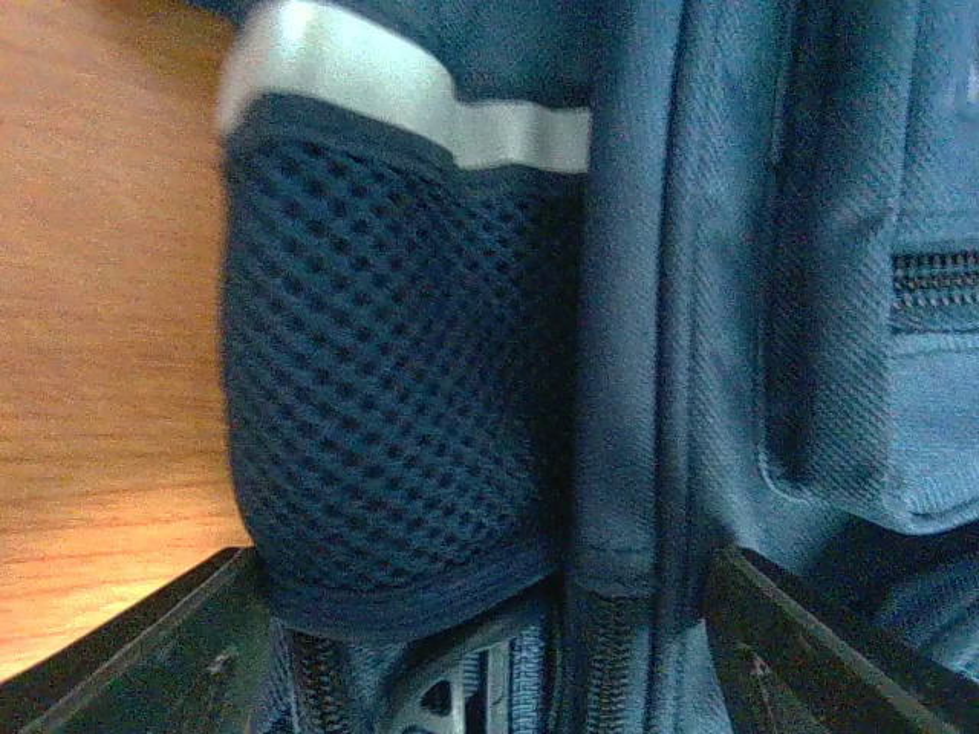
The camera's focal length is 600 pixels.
Operator: Scanning sideways across the image, starting from which edge, left or right, would the pocket located at (868, 352) turn up later?
a) right b) left
Robot: b)
Operator: Does the pocket located at (868, 352) appear somewhere other than right of the photo's centre?
a) no b) yes
Robot: a)
